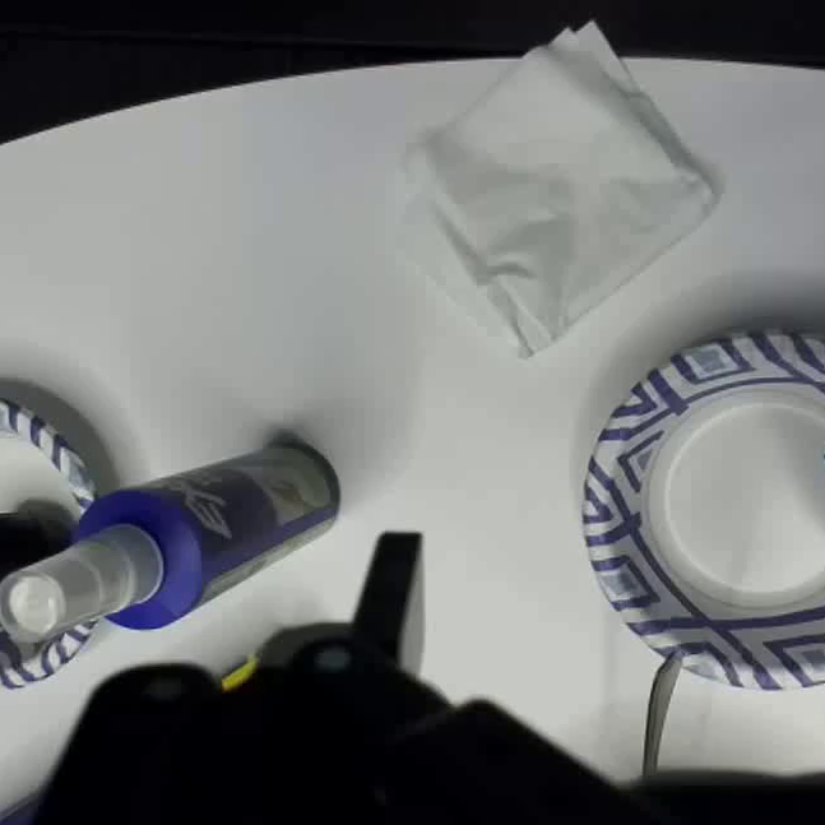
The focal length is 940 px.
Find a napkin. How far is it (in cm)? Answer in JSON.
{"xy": [565, 191], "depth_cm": 41.3}
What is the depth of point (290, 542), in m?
0.41
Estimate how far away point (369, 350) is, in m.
0.45
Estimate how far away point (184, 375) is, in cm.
46.6
